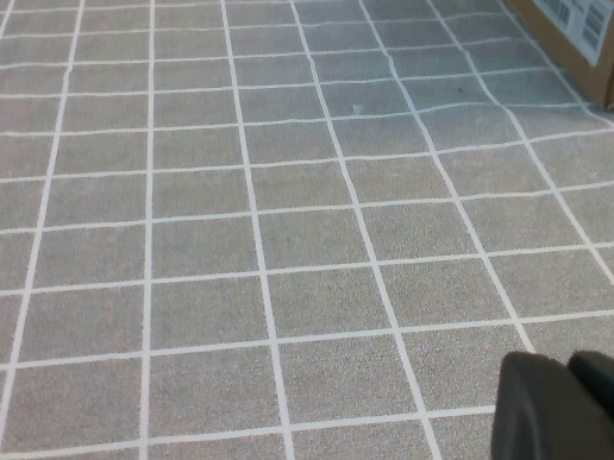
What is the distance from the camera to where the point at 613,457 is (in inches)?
3.08

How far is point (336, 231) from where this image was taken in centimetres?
32.9

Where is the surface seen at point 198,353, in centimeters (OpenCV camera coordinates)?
(-4.2, 4.7, 27.2)

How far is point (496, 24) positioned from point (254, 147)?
21.4 cm

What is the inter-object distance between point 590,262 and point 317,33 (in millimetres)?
245

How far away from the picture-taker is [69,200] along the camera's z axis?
1.121 feet

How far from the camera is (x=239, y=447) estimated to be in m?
0.24

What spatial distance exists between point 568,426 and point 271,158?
296mm

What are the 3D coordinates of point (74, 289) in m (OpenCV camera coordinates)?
(-0.096, 0.025, 0.297)

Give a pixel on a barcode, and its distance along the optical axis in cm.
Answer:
(552, 4), 45.0 cm

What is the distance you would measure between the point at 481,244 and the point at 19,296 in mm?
199

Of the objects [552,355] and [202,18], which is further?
[202,18]

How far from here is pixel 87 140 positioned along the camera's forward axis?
38.0 cm

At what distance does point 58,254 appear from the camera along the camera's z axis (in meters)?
0.31

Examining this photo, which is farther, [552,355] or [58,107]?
[58,107]

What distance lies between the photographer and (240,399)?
0.26 metres

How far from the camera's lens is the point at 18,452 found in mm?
238

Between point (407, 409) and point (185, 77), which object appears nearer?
point (407, 409)
